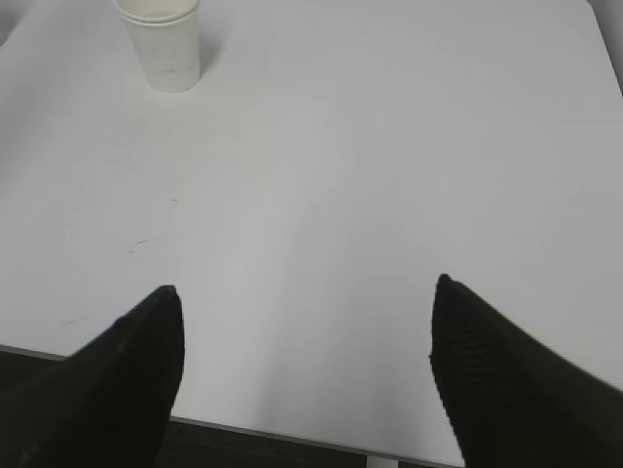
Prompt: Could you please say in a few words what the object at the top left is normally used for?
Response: Holding drinks

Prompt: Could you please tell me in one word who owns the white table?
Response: Unknown

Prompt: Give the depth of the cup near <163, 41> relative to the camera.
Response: 41.7 cm

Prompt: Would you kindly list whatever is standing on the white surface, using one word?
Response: Cup

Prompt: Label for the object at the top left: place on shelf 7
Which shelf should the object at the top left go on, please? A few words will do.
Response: On shelf 7

